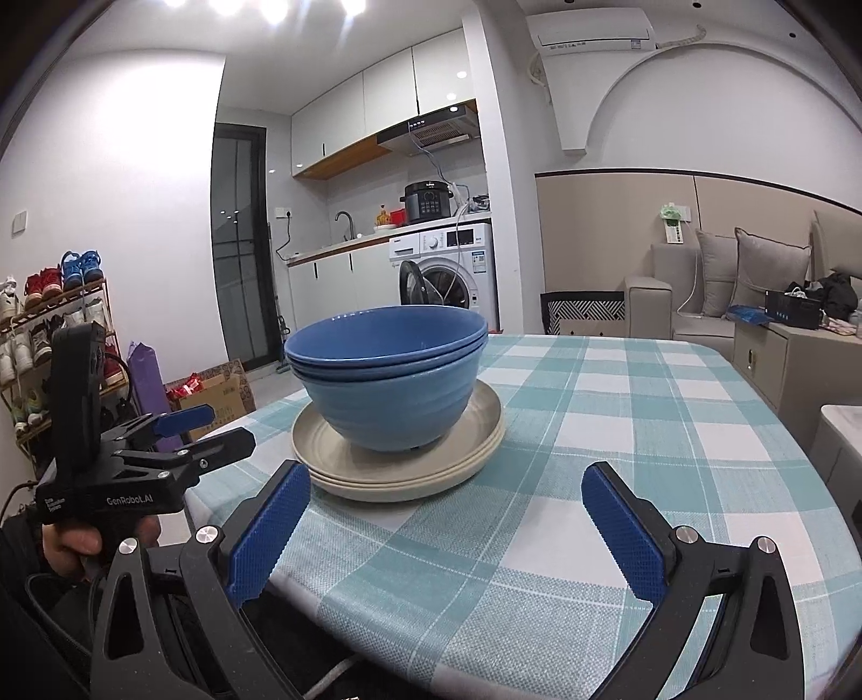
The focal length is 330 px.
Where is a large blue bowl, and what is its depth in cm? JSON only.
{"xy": [399, 414], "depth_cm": 21.4}
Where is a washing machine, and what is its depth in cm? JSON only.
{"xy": [456, 261], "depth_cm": 159.2}
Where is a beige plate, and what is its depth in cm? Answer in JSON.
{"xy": [480, 428], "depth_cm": 28.6}
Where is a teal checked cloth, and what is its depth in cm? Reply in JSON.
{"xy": [489, 587], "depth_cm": 14.4}
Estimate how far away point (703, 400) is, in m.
0.301
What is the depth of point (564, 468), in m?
0.239
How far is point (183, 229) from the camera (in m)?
1.157
